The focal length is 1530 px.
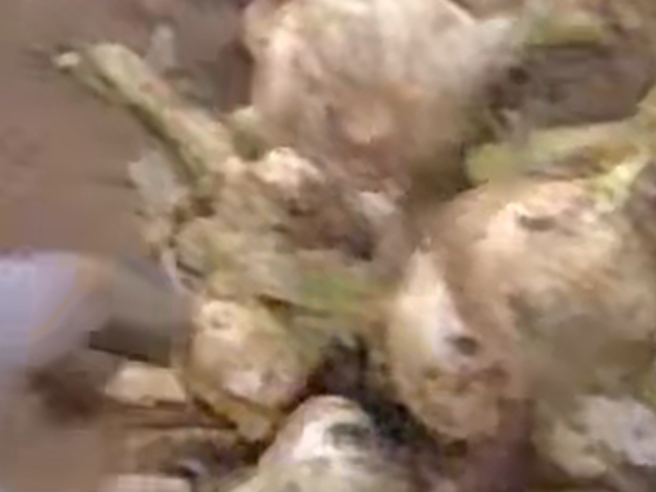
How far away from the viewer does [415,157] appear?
1.296ft

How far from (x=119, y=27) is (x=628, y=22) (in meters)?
0.21

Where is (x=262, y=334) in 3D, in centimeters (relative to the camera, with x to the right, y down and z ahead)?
(-1.9, 2.6, 45.0)

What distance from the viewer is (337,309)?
17.23 inches

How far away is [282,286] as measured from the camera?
445 mm

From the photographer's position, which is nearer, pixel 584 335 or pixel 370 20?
pixel 584 335

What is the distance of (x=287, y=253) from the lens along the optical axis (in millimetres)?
444

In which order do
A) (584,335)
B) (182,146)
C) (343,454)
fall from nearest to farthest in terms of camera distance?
(584,335), (343,454), (182,146)

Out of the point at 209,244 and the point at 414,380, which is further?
the point at 209,244

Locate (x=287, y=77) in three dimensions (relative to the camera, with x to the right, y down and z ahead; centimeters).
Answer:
(-1.0, -4.2, 38.1)

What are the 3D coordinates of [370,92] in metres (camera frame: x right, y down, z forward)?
(0.010, -0.037, 0.378)

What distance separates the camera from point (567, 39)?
41.9 cm

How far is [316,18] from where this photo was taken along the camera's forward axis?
37.9 centimetres

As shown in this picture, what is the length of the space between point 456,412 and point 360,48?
0.10m

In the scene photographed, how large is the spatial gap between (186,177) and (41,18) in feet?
0.28

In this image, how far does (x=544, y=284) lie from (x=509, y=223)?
1.6 cm

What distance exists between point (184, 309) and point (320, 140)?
84mm

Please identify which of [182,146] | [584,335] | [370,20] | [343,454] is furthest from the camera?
[182,146]

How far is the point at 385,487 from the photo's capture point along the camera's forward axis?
1.369 feet

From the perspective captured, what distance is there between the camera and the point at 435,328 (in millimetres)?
389

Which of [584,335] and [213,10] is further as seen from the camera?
[213,10]

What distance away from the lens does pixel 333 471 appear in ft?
1.38
